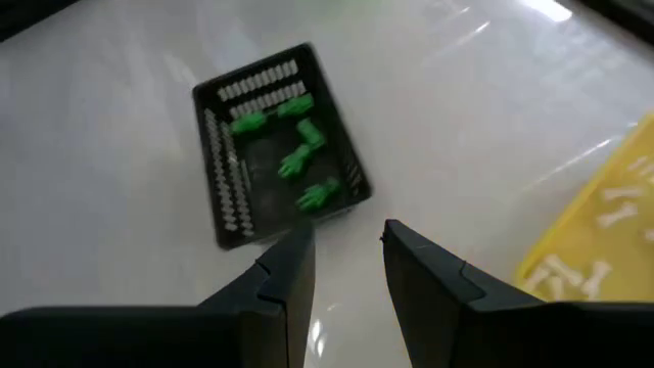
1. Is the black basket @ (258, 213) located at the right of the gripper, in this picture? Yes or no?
no
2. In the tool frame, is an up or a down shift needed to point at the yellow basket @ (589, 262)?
down
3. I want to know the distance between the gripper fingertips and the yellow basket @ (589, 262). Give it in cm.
20.7 cm
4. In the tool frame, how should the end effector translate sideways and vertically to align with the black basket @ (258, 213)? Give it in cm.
left by 6.8 cm / down by 7.0 cm
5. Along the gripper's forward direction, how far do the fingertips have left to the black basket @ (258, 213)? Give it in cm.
16.2 cm
